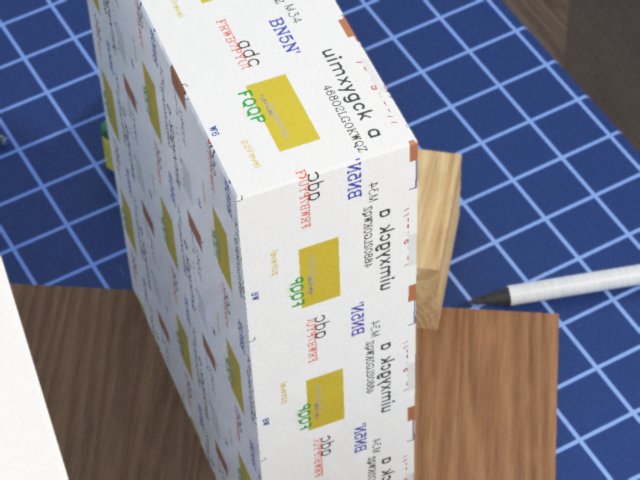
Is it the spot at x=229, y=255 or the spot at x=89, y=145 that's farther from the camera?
the spot at x=89, y=145
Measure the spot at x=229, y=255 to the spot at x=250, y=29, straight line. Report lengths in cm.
7.0 cm
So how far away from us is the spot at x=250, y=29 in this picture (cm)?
63.4 cm
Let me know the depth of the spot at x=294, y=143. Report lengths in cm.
60.4 cm
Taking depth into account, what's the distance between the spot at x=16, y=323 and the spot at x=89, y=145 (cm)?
53.2 cm
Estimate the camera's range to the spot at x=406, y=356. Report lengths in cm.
68.3 cm
